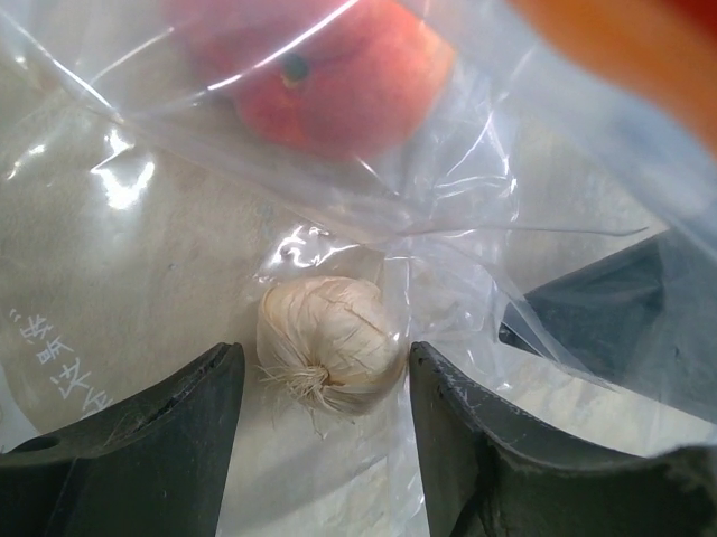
which farther the point at (x=44, y=184) vs the point at (x=397, y=442):
the point at (x=397, y=442)
which farther the point at (x=669, y=347) vs the point at (x=160, y=370):
the point at (x=160, y=370)
which farther the point at (x=134, y=508) vs the point at (x=327, y=335):
the point at (x=327, y=335)
the point at (x=66, y=370) z-depth:
14 cm
dist the point at (x=134, y=508) to the point at (x=44, y=184):
10 cm
the point at (x=669, y=347) to the point at (x=66, y=370) straight line:
16 cm
